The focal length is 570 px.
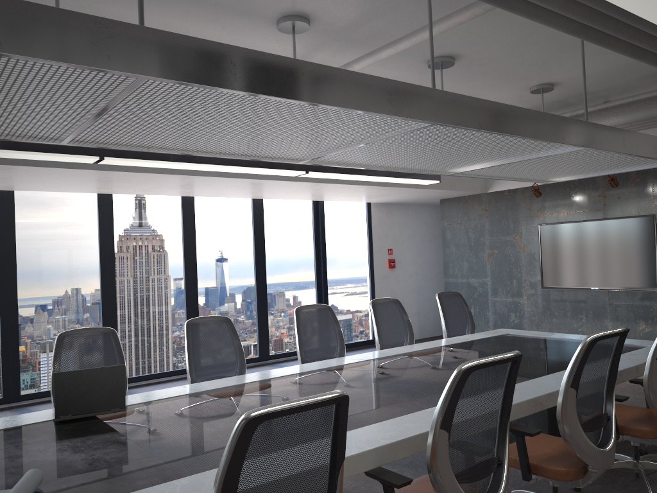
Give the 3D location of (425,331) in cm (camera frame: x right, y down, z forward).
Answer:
(184, 162, 1085)

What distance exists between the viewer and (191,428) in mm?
2888

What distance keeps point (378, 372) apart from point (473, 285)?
18.9ft

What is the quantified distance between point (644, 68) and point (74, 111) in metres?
5.46

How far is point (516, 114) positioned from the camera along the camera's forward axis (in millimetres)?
3593

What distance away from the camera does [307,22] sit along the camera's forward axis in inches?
165

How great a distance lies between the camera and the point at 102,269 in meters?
7.40

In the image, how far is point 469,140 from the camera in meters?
3.75

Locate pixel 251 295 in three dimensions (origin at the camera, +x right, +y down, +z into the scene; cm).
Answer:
(-118, 75, 873)

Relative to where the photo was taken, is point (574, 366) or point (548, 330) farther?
point (548, 330)

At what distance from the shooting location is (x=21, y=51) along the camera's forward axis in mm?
1899

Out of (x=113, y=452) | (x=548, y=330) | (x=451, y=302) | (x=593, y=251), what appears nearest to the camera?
(x=113, y=452)

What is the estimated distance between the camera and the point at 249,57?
2.43 metres

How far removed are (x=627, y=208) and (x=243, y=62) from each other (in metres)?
6.60

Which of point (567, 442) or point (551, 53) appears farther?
point (551, 53)

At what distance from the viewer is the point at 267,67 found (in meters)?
2.49

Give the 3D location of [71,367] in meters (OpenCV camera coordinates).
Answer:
(-1.74, 0.82, 3.86)

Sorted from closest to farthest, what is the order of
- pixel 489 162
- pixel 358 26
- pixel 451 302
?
pixel 358 26, pixel 489 162, pixel 451 302

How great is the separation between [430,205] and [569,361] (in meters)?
7.11

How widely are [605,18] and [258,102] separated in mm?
1985

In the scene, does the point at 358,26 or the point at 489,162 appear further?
the point at 489,162

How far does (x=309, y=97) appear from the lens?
2.62 meters

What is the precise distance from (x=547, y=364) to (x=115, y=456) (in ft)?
9.73
